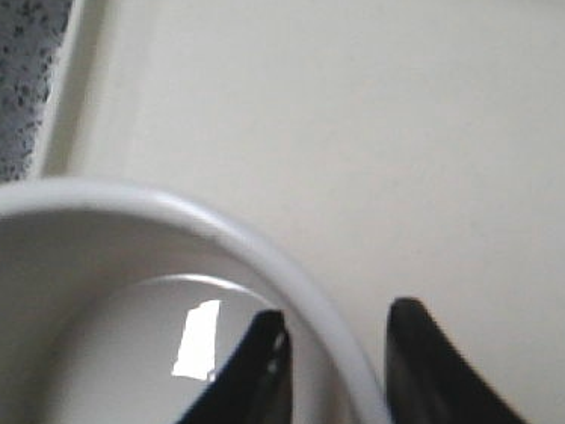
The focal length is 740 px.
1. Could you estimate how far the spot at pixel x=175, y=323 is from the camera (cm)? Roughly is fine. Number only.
18
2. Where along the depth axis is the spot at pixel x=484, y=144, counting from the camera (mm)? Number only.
215
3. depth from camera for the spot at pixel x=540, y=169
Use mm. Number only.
215
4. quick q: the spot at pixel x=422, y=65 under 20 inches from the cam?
yes
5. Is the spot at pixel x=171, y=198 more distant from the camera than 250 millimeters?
no
